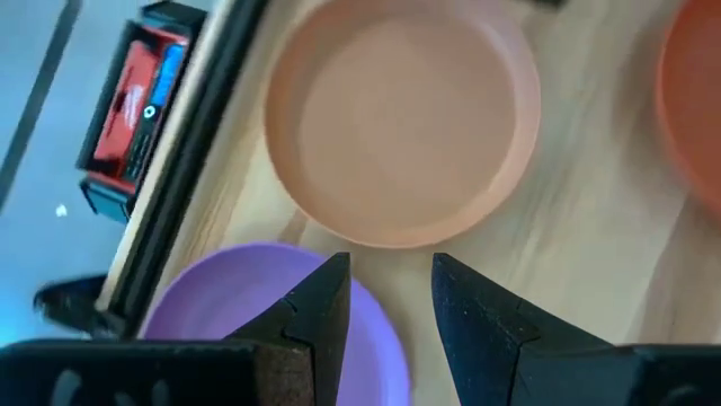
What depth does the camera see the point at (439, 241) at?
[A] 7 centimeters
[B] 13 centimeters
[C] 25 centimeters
C
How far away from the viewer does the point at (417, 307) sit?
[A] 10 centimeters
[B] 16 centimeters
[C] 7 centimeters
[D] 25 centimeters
D
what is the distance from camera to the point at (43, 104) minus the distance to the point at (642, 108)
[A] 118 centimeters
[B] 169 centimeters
A
